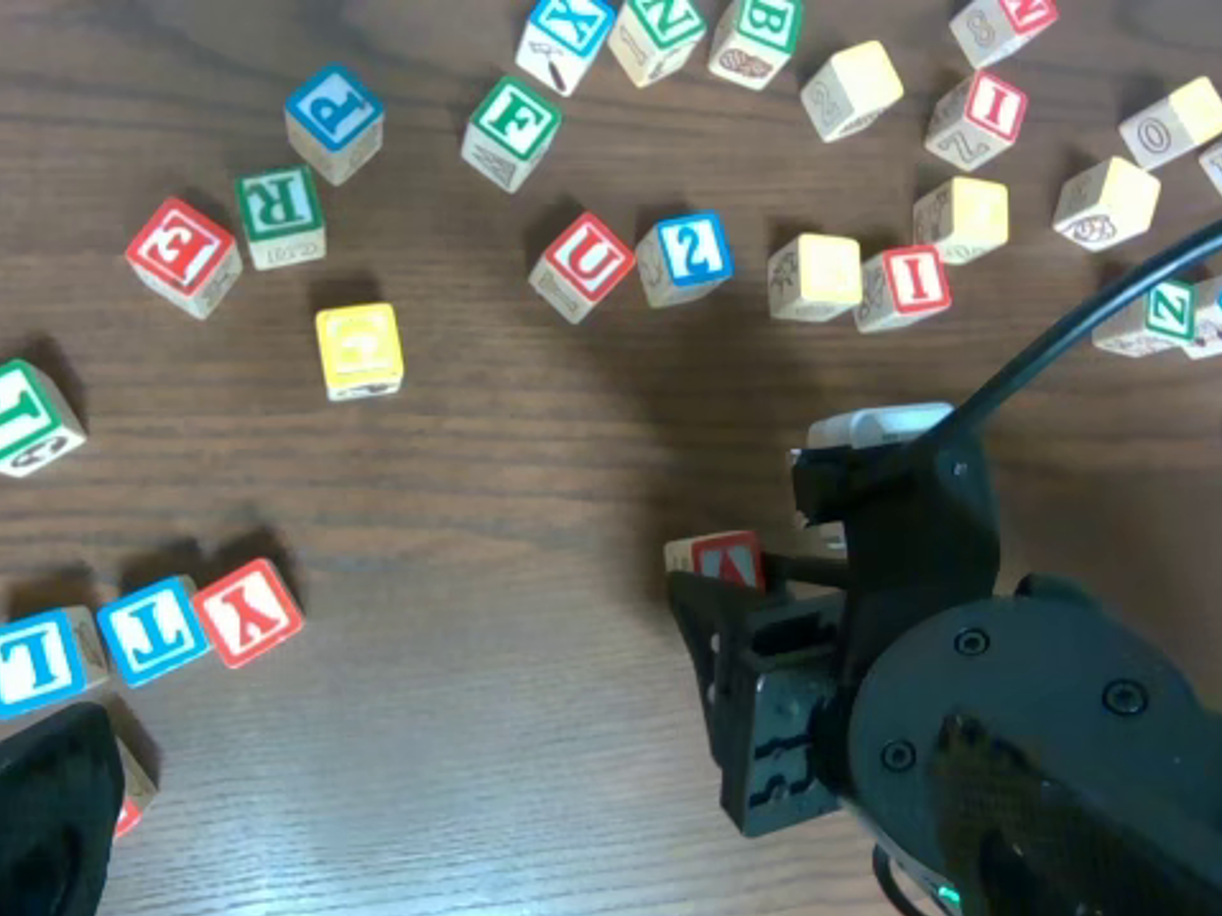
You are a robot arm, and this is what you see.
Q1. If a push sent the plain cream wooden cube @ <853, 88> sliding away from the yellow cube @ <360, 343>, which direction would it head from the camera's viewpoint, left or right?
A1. right

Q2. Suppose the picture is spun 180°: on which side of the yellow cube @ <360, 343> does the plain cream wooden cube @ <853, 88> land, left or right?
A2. left

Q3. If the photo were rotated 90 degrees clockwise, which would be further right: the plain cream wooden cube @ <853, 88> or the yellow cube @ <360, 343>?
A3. the plain cream wooden cube

